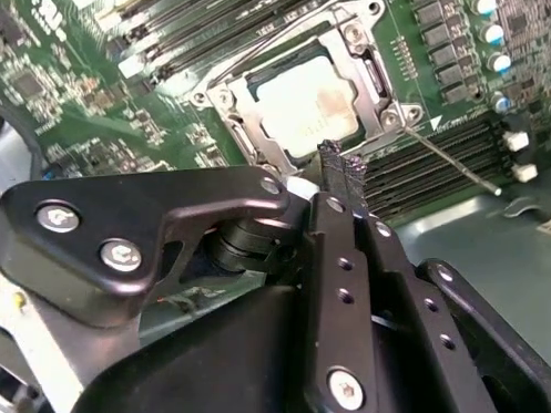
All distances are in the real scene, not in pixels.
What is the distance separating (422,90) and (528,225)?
0.283 ft

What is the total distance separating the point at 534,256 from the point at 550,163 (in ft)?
0.21

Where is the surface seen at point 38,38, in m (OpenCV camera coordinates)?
(-0.112, -0.080, 0.212)

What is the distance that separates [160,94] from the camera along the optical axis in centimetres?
22.4

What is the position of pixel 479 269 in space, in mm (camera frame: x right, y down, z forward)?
(99, 31, 209)

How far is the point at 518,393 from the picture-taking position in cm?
8.8

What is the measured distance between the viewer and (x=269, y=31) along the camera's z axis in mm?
203

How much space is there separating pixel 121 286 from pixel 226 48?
164 mm

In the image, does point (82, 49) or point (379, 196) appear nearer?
point (82, 49)

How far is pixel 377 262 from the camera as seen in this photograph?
4.17 inches

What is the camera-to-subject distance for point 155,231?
81 mm

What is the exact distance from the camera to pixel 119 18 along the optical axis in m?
0.19

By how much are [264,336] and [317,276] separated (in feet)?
0.05

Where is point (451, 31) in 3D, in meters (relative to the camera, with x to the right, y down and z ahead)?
(0.082, -0.081, 0.199)

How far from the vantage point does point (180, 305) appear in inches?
11.77

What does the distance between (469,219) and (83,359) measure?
8.73 inches

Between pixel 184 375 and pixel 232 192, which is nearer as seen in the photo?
pixel 184 375

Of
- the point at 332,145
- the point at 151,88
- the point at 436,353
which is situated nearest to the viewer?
the point at 436,353

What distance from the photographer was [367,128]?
219 mm

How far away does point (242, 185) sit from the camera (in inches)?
4.24

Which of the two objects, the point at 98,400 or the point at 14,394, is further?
the point at 14,394

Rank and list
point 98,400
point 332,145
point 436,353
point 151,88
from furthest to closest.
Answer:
point 151,88, point 332,145, point 436,353, point 98,400

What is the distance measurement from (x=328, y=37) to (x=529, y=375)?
0.16 meters
